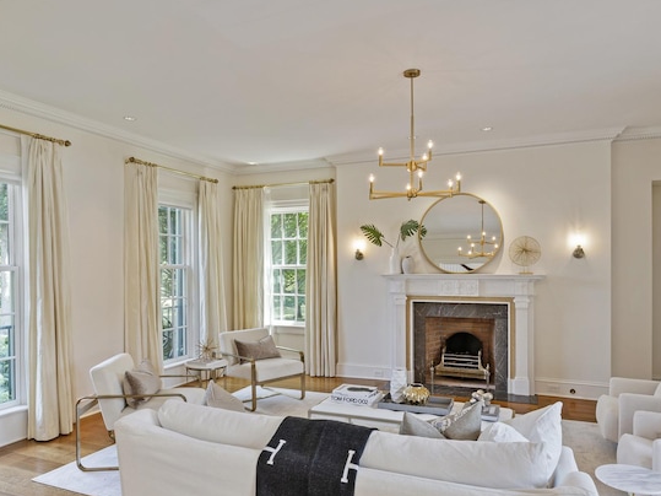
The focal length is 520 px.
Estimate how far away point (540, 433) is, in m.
2.383
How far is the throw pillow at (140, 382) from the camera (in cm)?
413.7
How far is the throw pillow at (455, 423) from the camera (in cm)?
259.6
